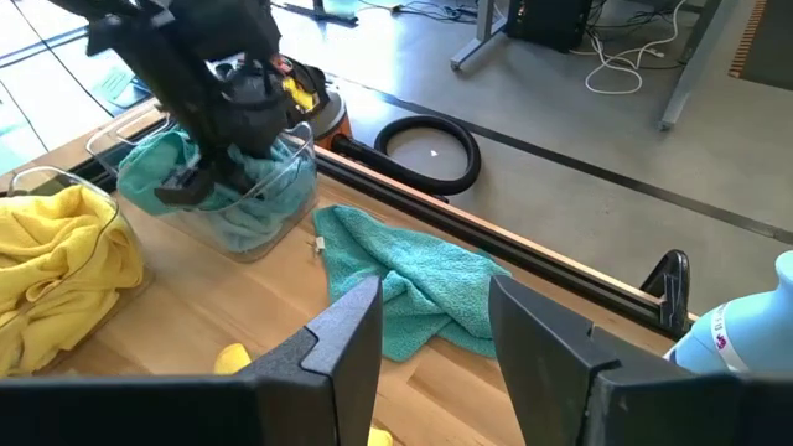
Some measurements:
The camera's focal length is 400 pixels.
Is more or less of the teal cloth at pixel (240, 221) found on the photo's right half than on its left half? less
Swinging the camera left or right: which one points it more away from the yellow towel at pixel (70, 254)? right
